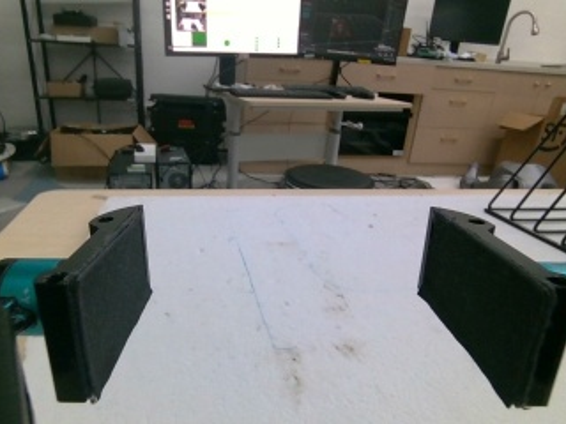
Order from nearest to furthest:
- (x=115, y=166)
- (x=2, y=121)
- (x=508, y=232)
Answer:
(x=508, y=232), (x=115, y=166), (x=2, y=121)

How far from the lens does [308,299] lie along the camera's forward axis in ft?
0.896

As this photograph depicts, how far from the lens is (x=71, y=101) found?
2788 mm

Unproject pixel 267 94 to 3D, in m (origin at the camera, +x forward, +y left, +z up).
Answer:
(1.592, 0.066, 0.488)

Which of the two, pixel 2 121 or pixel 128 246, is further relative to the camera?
pixel 2 121

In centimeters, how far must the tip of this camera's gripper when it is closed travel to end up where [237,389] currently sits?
11.7

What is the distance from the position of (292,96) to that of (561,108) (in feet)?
7.108

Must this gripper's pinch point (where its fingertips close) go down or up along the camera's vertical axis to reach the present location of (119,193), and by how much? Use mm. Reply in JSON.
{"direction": "up", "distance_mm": 30}

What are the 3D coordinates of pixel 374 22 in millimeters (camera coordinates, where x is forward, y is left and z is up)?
(1912, -439, 929)

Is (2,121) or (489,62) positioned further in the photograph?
(489,62)

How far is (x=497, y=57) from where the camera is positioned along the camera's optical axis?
3.353 metres

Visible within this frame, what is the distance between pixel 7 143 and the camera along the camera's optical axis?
241.5cm

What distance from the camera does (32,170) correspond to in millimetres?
2416

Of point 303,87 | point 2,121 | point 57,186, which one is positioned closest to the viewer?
point 303,87

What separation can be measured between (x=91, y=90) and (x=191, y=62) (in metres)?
0.788

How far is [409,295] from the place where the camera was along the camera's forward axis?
11.47 inches

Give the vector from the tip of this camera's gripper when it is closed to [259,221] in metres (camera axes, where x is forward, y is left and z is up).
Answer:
(0.278, 0.024, -0.003)

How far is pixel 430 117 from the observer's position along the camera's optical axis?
9.712ft

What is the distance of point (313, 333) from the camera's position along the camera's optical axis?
0.240 meters

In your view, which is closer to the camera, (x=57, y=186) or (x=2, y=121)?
(x=57, y=186)

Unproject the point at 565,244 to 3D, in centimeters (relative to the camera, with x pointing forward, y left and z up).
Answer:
(40.0, -27.4, -3.2)

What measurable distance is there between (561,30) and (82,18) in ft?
12.554

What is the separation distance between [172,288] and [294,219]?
0.169 m

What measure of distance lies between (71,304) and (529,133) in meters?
3.338

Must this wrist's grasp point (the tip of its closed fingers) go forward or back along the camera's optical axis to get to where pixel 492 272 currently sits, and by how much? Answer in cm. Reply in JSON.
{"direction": "back", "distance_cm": 3.3}

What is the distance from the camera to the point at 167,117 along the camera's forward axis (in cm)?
267.2

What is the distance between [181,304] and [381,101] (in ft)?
5.675
